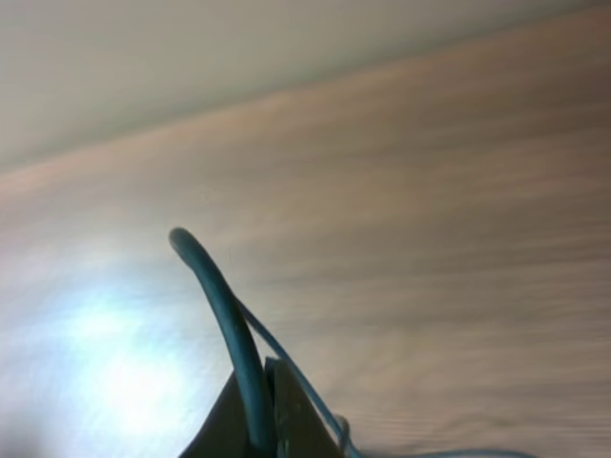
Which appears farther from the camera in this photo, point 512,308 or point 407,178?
point 407,178

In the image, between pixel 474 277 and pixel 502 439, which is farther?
pixel 474 277

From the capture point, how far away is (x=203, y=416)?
367 mm

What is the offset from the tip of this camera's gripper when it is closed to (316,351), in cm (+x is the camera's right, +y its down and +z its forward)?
(1.8, 7.4, 27.2)

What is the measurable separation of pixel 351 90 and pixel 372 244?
182mm

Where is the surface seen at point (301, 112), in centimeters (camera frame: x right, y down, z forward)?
(-0.6, -13.2, 46.9)

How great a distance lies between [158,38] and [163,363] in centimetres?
33.0

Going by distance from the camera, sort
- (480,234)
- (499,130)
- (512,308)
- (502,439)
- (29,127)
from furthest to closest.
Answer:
(29,127)
(499,130)
(480,234)
(512,308)
(502,439)

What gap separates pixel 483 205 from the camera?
0.381 m

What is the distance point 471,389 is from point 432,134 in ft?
0.769

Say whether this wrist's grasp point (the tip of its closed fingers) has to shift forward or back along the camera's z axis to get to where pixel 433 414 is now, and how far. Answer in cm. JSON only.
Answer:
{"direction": "forward", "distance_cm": 23.4}

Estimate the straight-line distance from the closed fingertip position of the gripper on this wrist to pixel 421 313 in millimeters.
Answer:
286

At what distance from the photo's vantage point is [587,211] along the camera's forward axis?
358 millimetres

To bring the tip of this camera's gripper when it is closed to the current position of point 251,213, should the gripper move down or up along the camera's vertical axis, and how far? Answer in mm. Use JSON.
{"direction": "up", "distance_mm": 51}

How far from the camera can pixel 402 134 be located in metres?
0.427

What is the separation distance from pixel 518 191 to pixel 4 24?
50.8cm

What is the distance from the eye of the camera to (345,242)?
15.67 inches

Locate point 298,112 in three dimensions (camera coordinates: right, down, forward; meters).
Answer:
(-0.009, -0.132, 0.469)

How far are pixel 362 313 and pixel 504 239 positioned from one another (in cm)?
13.5

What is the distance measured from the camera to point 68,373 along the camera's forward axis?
415mm

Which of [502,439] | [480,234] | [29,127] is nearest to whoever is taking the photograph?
[502,439]

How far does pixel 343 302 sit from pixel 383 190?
116 mm

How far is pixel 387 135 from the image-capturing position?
43.0 cm

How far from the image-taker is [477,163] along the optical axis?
0.396 m

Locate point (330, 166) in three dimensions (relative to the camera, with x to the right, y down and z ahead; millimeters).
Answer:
(25, -65, 433)

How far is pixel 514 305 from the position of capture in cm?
34.4

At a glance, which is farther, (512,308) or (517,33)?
(517,33)
